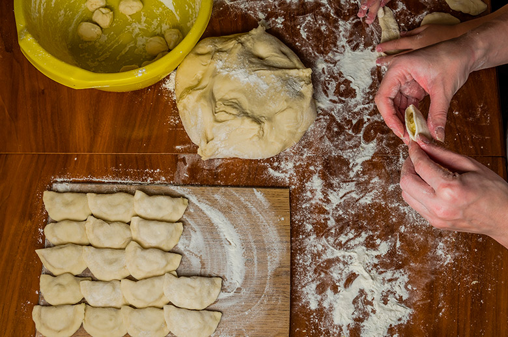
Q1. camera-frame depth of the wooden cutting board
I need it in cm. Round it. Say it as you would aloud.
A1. Eighty-six centimetres.

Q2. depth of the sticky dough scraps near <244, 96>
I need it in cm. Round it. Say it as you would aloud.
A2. Eighty-four centimetres.

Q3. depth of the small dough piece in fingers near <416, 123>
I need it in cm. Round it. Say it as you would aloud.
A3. Seventy-six centimetres.

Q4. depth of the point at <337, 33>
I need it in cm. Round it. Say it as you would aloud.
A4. Ninety-three centimetres.

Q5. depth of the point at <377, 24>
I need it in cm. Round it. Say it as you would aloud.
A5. Ninety-three centimetres.

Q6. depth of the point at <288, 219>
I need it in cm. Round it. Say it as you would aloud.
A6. Eighty-six centimetres.

